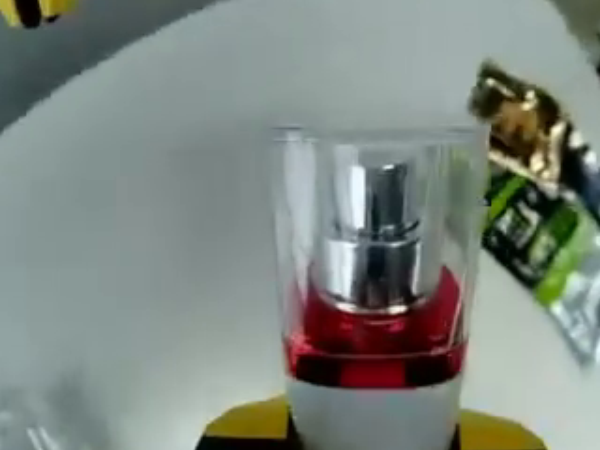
**closest to cam between the perfume bottle at 375,291 and point 60,216? Answer in a sentence.**
The nearer one is the perfume bottle at 375,291.

**Which is nearest the camera out of the sachets at 554,216 and point 105,437? Answer in a sentence.**
That would be point 105,437.

**For my depth test, please say which of point 398,237 and point 96,419 is the farther object. Answer in a sentence.**
Point 96,419 is the farther one.

**How far off is point 224,370 from whoever took this picture? Answer in a sentence.**
That's 16.1 centimetres.

**Next, the distance between the perfume bottle at 375,291 and the sachets at 554,216. Answer in a sentence.**
It's about 17.8 centimetres.

